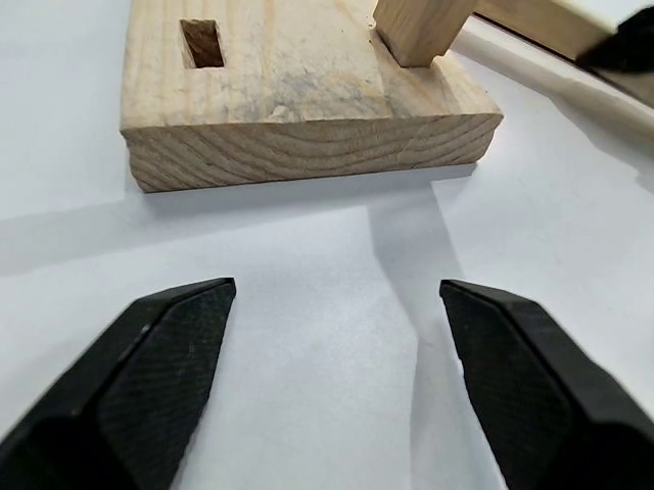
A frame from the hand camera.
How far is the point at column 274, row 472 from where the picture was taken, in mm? 79 millimeters.
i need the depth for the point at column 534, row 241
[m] 0.14 meters.
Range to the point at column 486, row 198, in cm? 15 centimeters.
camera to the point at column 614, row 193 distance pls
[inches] 7 inches.
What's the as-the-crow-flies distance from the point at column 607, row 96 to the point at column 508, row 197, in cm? 17 centimeters.
